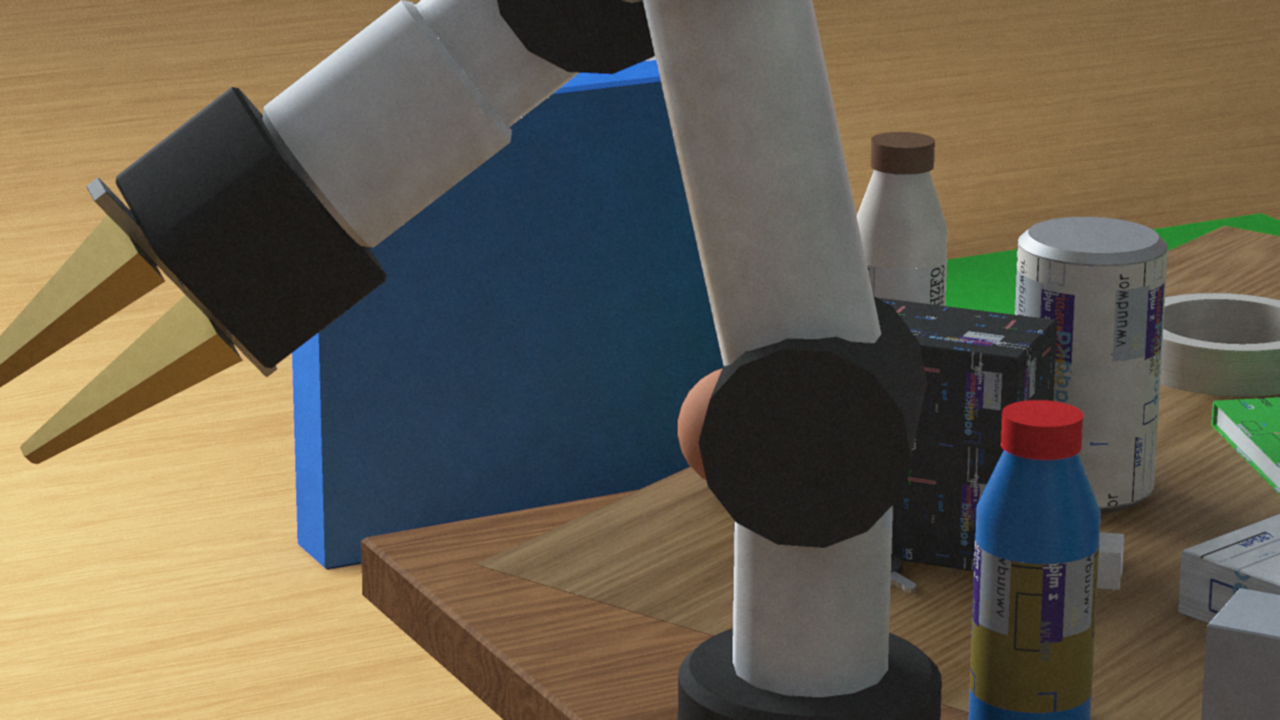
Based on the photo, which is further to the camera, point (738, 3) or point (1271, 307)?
point (1271, 307)

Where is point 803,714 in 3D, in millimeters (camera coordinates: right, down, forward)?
(59, 128, 1211)

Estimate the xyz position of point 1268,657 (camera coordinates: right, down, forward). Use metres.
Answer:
(0.238, 0.112, 1.266)

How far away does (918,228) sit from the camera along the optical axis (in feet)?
5.147

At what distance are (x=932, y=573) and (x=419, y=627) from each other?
22.0 centimetres

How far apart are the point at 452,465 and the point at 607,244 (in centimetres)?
25.2

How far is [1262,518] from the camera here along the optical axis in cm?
149.8

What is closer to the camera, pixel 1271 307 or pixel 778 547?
pixel 778 547

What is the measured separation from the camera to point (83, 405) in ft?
4.214

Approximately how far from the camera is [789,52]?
116.0 cm

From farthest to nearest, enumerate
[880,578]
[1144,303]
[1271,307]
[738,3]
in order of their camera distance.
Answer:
1. [1271,307]
2. [1144,303]
3. [880,578]
4. [738,3]

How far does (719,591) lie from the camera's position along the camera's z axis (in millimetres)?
1413

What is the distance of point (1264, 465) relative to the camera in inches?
61.04

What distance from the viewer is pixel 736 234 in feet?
3.862

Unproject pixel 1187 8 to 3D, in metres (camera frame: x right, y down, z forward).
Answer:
(0.889, -0.571, 5.437)

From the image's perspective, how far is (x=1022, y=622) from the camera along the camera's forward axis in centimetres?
125.0

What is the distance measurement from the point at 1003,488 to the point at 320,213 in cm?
27.4

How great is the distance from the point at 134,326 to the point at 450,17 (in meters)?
2.614

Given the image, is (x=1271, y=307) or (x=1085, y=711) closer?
(x=1085, y=711)

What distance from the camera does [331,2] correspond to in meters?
5.451

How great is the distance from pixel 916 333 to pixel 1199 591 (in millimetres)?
163

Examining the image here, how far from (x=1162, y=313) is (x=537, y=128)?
1623 millimetres

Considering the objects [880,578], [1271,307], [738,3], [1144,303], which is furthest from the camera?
[1271,307]
